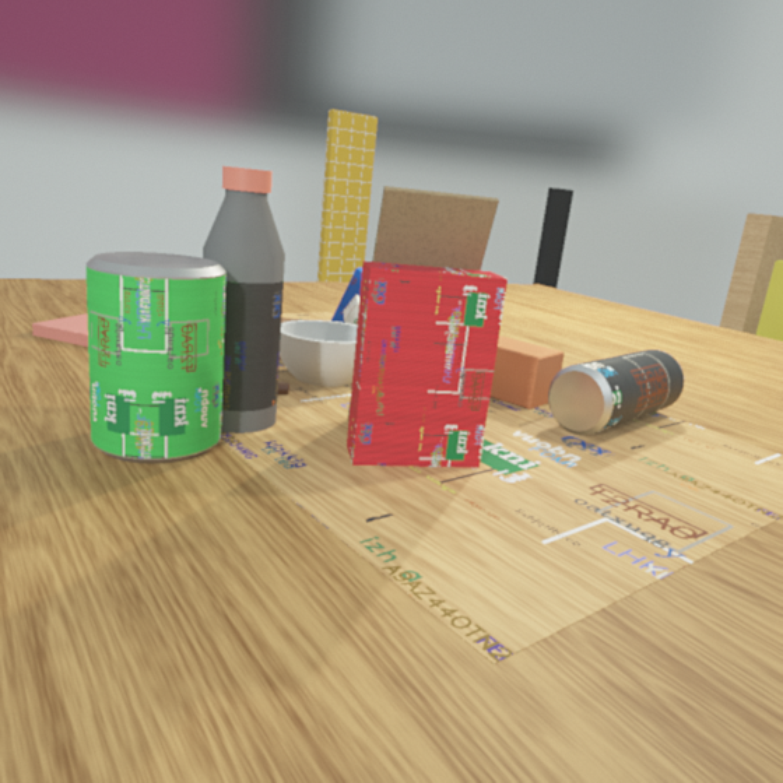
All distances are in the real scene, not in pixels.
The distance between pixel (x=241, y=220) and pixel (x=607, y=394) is 0.276 meters.
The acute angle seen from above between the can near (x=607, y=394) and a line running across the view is 44 deg.
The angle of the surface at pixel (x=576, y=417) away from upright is 0 deg.
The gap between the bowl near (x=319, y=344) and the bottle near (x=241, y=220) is 0.063 meters.
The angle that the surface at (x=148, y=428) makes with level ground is 90 deg.
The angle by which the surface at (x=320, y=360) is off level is 78 deg.
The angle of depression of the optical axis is 17 deg.
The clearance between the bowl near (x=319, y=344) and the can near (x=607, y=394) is 0.146 meters.
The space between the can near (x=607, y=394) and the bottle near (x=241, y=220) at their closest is 0.204 meters.
